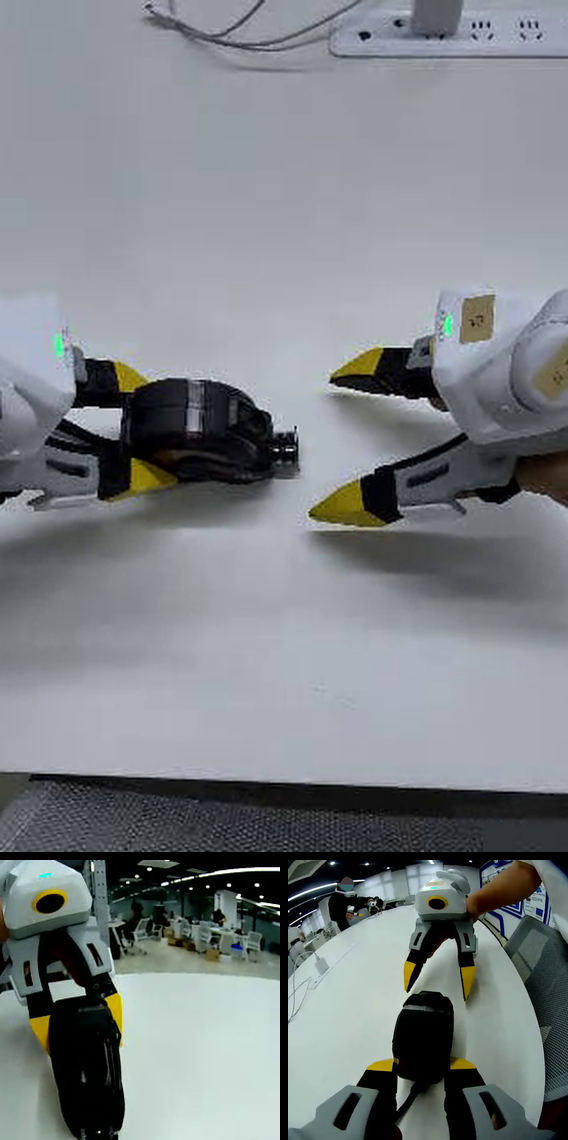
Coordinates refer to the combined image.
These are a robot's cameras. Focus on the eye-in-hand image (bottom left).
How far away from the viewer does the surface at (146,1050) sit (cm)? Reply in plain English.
Looking through the camera, the surface at (146,1050) is about 23.5 centimeters away.
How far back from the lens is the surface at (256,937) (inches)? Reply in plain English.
The distance from the camera to the surface at (256,937) is 149.5 inches.
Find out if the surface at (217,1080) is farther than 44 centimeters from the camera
No
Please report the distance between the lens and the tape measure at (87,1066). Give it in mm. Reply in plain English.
From where the picture was taken, the tape measure at (87,1066) is about 127 millimeters away.
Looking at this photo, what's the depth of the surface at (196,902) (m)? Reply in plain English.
The range from the camera to the surface at (196,902) is 5.010 meters.
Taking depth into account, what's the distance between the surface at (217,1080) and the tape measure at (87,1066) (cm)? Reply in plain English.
The Euclidean distance from the surface at (217,1080) to the tape measure at (87,1066) measures 13.7 centimeters.
